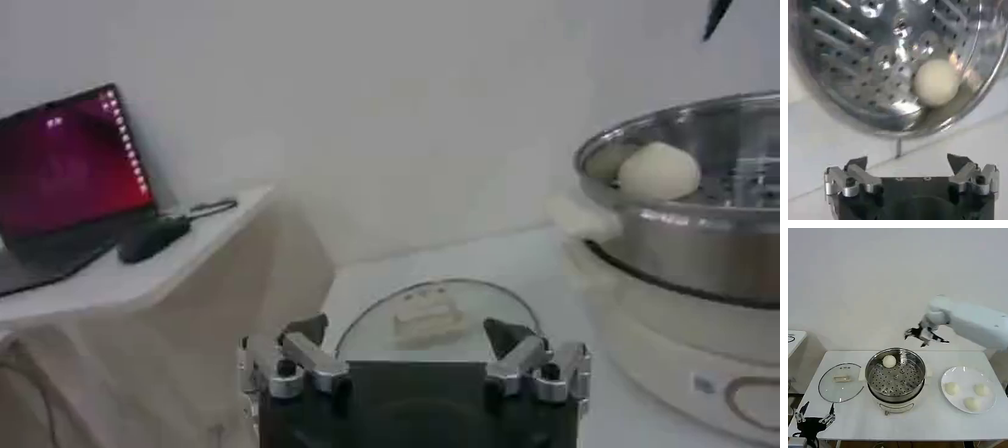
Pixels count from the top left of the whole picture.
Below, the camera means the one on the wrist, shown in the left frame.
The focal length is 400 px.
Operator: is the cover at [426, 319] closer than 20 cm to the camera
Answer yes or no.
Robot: no
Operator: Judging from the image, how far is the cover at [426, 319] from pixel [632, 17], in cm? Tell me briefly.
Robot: Looks like 54.1 cm.
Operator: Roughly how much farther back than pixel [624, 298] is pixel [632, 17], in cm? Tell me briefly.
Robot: Estimated 22.8 cm.
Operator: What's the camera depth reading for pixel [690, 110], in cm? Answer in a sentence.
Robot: I'd estimate 45.7 cm.
